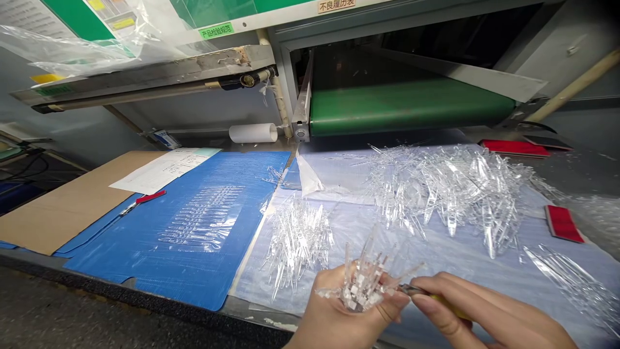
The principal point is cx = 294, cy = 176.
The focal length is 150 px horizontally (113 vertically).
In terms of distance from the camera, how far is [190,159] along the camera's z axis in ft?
1.887

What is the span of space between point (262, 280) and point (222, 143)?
0.611m

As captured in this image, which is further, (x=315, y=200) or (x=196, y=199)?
(x=196, y=199)

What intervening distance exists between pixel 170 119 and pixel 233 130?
48.3 centimetres

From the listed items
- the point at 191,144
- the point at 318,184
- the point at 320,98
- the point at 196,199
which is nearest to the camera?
the point at 318,184

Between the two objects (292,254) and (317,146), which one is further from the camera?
(317,146)

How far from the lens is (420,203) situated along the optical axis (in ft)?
0.954

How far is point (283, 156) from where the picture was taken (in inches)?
19.88

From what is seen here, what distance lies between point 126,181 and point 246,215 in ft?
1.621

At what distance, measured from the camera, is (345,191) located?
340 mm

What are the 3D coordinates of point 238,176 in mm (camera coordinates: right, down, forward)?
(-167, 0, 457)

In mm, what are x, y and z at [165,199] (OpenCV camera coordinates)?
(-358, 87, 422)

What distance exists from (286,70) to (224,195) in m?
0.517

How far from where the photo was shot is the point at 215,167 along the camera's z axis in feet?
1.687

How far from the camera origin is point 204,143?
0.670 metres

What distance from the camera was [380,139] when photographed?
1.648 feet

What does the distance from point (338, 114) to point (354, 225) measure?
1.115 feet

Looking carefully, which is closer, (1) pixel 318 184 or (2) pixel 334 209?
(2) pixel 334 209

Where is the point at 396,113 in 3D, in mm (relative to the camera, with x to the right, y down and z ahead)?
(234, -191, 351)

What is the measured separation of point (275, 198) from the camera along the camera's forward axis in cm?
36.5

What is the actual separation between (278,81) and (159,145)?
0.801m

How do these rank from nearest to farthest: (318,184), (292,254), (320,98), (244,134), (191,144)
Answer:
(292,254) < (318,184) < (320,98) < (244,134) < (191,144)

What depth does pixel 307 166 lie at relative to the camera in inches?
16.97
